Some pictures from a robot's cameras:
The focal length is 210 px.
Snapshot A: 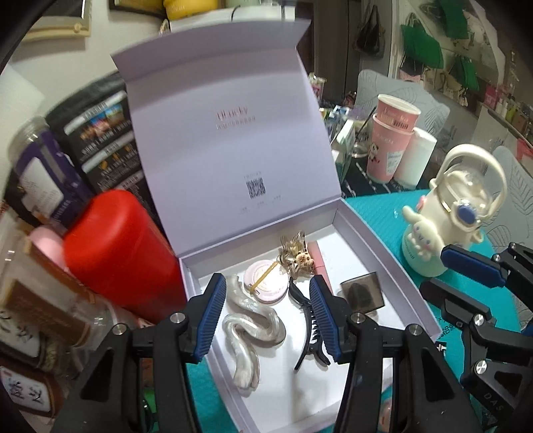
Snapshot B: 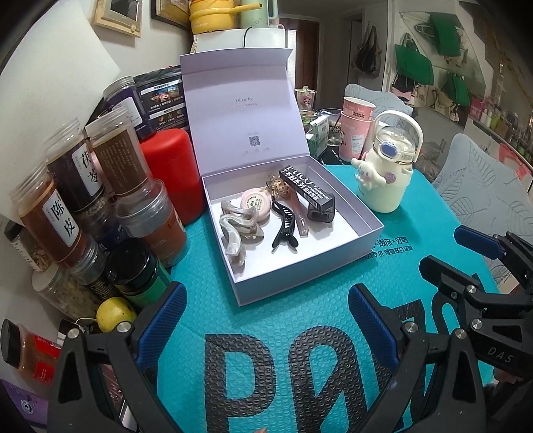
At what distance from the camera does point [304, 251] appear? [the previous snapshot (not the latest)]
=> About 24.2 cm
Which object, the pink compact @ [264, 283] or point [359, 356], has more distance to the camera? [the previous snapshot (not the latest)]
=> The pink compact @ [264, 283]
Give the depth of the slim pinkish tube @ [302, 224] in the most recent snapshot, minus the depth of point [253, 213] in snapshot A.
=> 9.1 cm
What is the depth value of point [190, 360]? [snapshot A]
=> About 6.2 cm
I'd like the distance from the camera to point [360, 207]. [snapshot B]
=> About 29.7 cm
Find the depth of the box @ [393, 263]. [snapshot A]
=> About 19.9 cm
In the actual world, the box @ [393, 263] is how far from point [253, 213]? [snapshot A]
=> About 17.3 cm
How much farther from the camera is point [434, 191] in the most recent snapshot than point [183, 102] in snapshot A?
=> 22.8 cm
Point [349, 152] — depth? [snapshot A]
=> About 33.9 cm
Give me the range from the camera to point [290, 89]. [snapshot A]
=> About 20.9 cm
